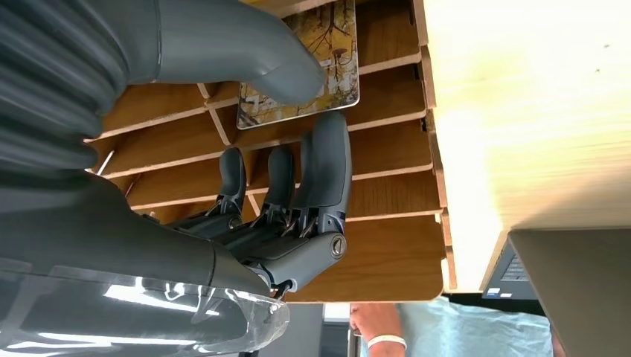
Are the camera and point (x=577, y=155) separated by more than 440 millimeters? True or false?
False
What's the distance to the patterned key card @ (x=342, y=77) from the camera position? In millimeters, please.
Estimated at 129 millimeters.
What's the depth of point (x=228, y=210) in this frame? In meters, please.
I'd estimate 0.169 meters.
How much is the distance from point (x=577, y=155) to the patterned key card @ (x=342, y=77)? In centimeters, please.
Looks like 26.3 centimeters.
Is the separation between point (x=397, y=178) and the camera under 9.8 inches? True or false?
True
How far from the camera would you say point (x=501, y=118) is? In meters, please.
Maybe 0.254 meters.
